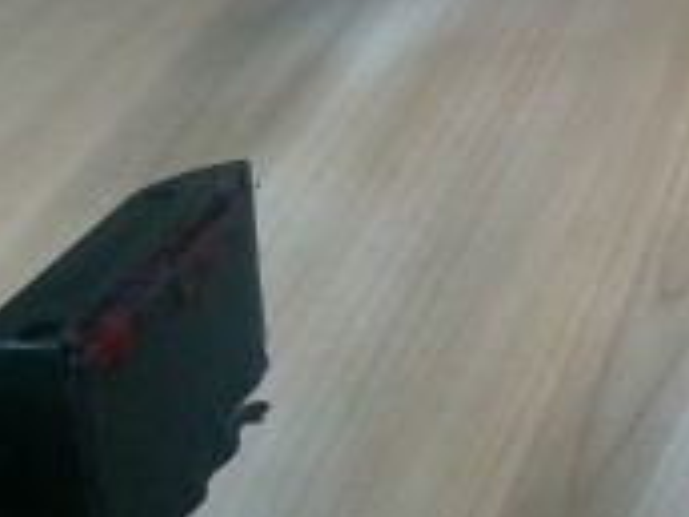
**Question:** How far is the surface at [78, 394] from the surface at [414, 178]? No need to be exact.
**Answer:** about 6 inches

**Question:** Tell me if the surface at [522, 202] is nearer to the camera than 4.2 inches.
**Answer:** no

**Question:** What is the depth value of the surface at [398, 346]? No need to be exact.
**Answer:** about 8 inches

**Question:** Does the surface at [562, 418] appear deeper in the image than the surface at [78, 394]?
**Answer:** yes

**Question:** Work out whether the surface at [574, 178] or the surface at [178, 446] is the more distant one.
**Answer:** the surface at [574, 178]

**Question:** Measure the straight-line distance from the surface at [178, 446] to the surface at [522, 202]. No need to be exact.
**Answer:** about 6 inches

**Question:** What's the range from the camera to the surface at [414, 178]? No need to be exact.
**Answer:** about 9 inches

